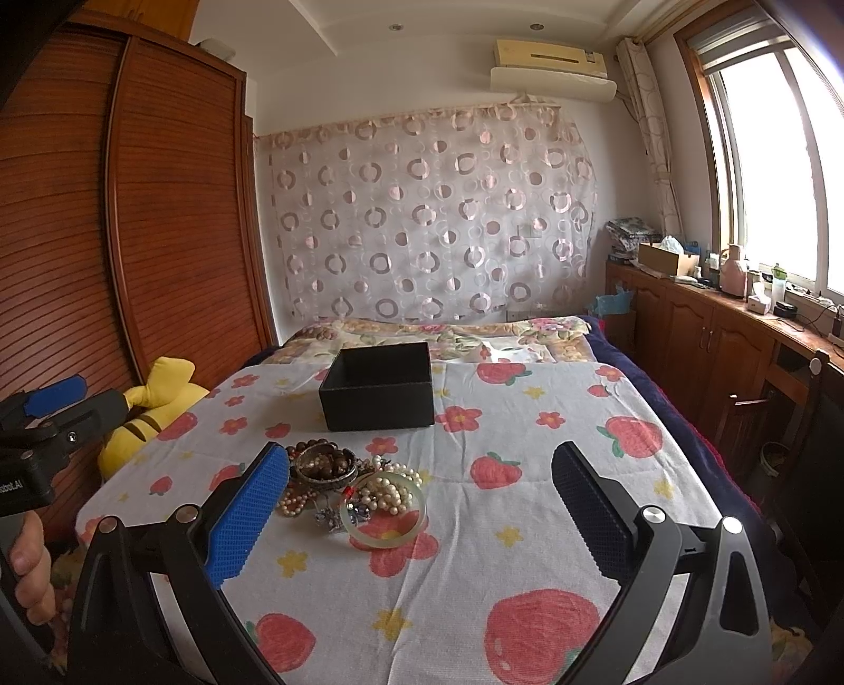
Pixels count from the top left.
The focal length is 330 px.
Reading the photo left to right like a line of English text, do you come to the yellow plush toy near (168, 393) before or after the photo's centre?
Before
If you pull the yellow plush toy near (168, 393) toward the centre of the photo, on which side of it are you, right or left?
Right
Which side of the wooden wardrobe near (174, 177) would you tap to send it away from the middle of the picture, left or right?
Right
